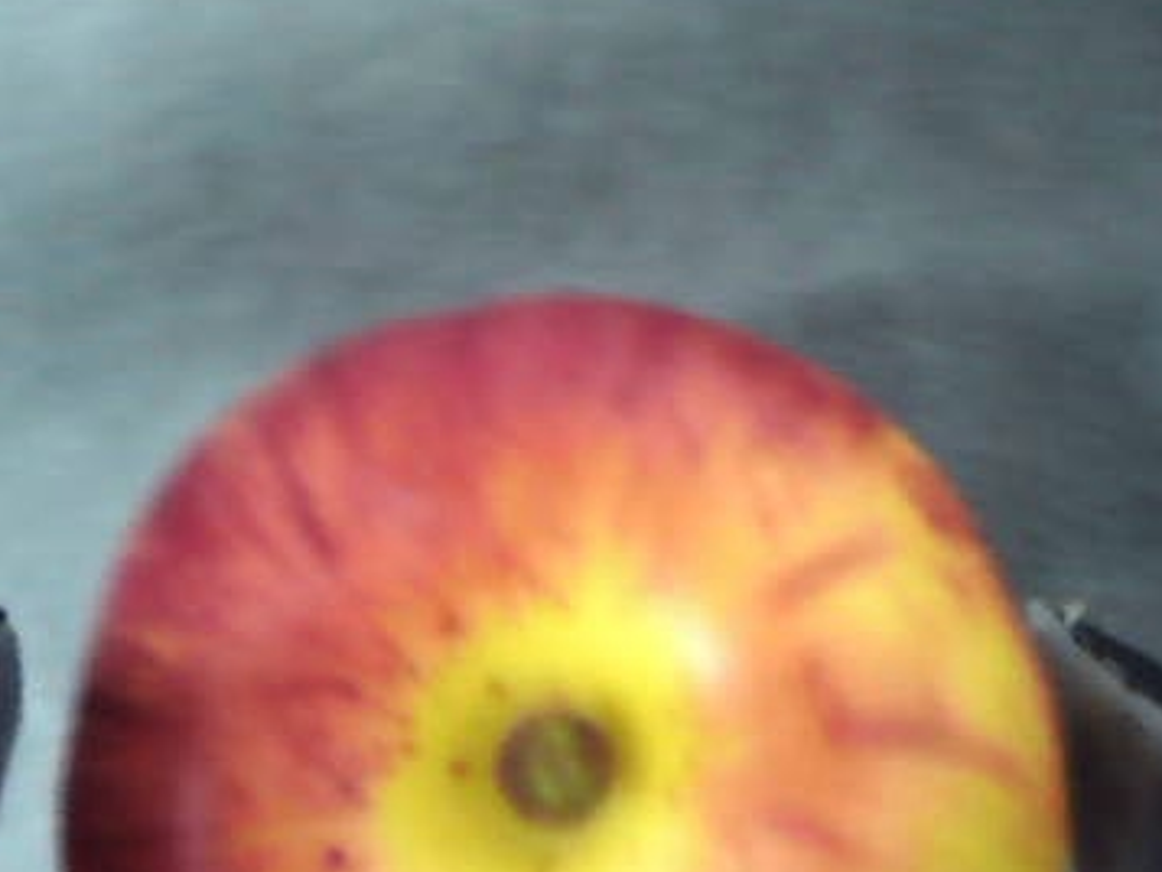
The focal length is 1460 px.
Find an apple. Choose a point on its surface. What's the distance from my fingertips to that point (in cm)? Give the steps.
Where the fingertips would meet: at (542, 648), depth ≈ 13.4 cm
Apple: at (564, 671), depth ≈ 9.6 cm
Forward = object depth − fingertip depth = 9.6 − 13.4 = -3.8 cm
Right of the fingertips ≈ 0.1 cm
Down from the fingertips ≈ -0.6 cm
Distance = √(forward² + right² + down²) = √((-3.8)² + 0.1² + (-0.6)²) = 3.8 cm
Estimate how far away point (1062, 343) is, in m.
0.146
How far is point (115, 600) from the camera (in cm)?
10.3
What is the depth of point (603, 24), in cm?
15.7
